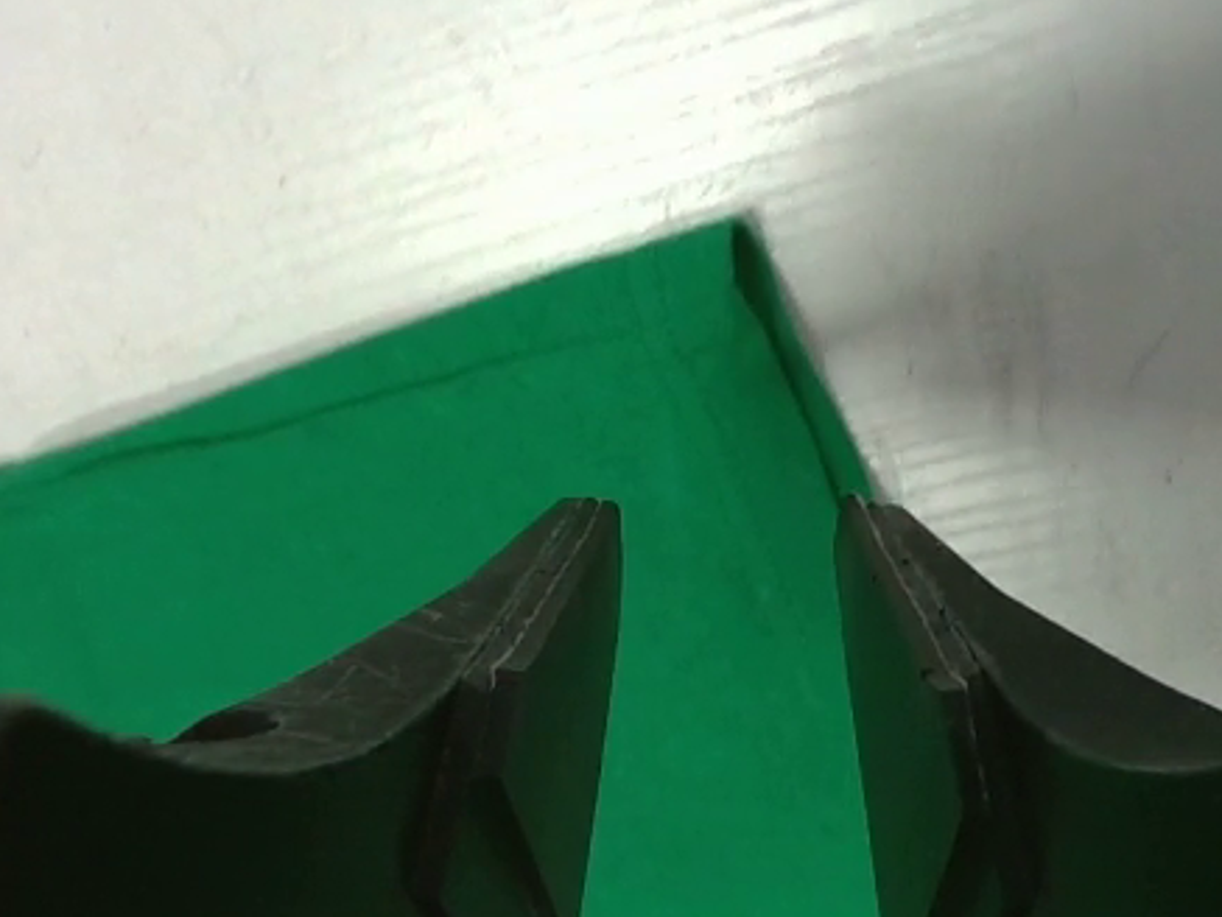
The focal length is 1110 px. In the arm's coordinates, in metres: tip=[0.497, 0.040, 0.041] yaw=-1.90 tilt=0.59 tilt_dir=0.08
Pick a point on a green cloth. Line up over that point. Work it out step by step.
Green cloth: pixel (155, 571)
Going straight down, the gripper lands at: (763, 420)
Offset right in the image ≈ -0.130 m
Offset up in the image ≈ -0.049 m
Image right, in the arm's axes = (cos(yaw), sin(yaw)) = (cos(-1.90), sin(-1.90)) = (-0.323, -0.946)
Image up, in the arm's axes = (-sin(yaw), cos(yaw)) = (0.946, -0.323)
Move = offset right × image right + offset up × image up = -0.130 × (-0.323, -0.946) + (-0.049) × (0.946, -0.323) = (-0.004, 0.139) m
New position = tip + move = (0.497, 0.040) + (-0.004, 0.139) = (0.493, 0.179) m
Length of the move = √((-0.004)² + 0.139²) = 0.139 m
Lined up before moving (within 0.02 m)? 0.139 ≥ 0.02, so no
